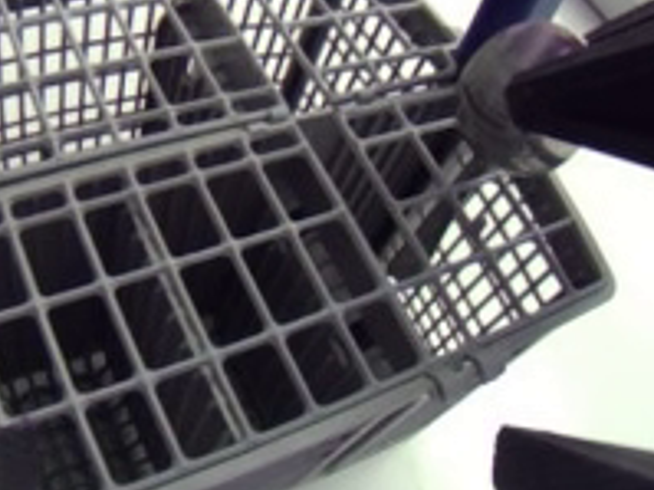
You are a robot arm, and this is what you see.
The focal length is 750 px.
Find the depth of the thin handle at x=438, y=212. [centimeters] 19.0 cm
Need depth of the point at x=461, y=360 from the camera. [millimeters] 161 mm
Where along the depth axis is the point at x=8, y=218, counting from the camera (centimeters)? 14.5 cm
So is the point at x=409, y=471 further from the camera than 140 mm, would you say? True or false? true
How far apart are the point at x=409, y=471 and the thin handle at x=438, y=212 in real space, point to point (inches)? 4.9 in
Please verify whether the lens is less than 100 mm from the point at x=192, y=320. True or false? false
